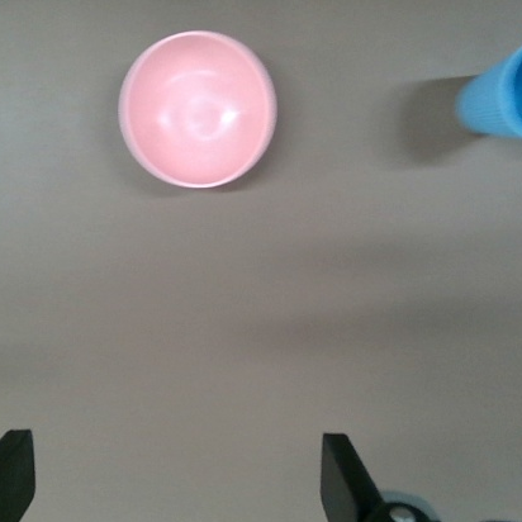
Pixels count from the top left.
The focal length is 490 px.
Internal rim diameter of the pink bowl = 0.128 m
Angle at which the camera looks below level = 79 degrees
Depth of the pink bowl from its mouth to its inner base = 0.041 m
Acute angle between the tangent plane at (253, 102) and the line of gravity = 40 degrees
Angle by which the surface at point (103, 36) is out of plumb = 90 degrees
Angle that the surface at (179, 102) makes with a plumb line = 71 degrees
